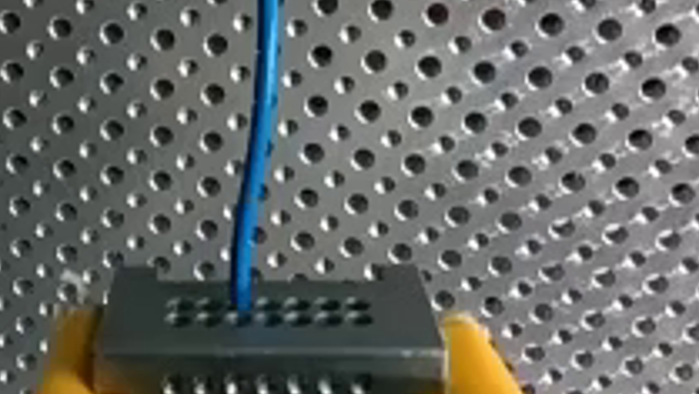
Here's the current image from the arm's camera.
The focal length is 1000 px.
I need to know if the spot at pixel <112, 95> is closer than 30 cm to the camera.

No

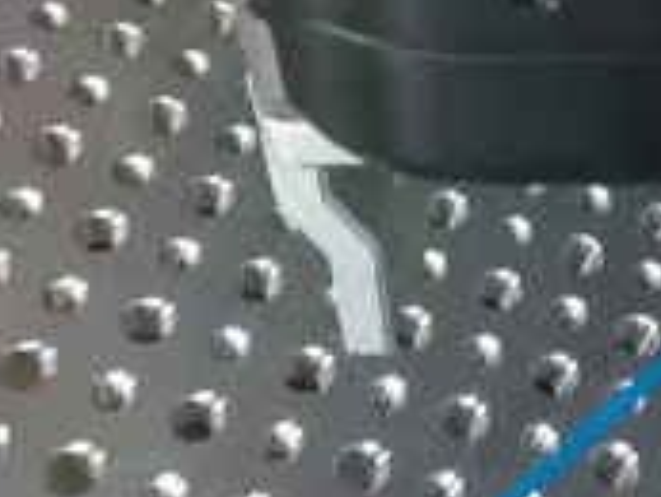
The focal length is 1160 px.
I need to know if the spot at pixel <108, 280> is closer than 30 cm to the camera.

Yes

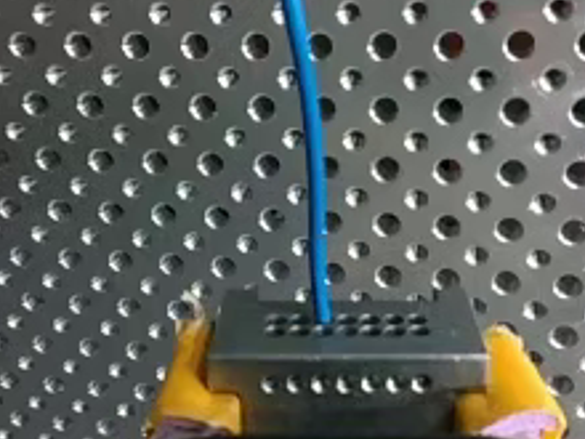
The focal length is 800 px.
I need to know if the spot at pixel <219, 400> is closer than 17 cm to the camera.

Yes

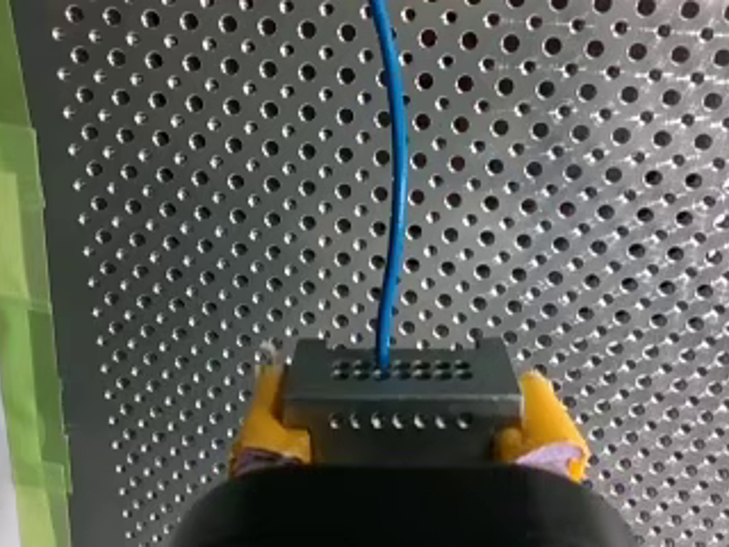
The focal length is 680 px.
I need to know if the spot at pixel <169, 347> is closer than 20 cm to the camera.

No

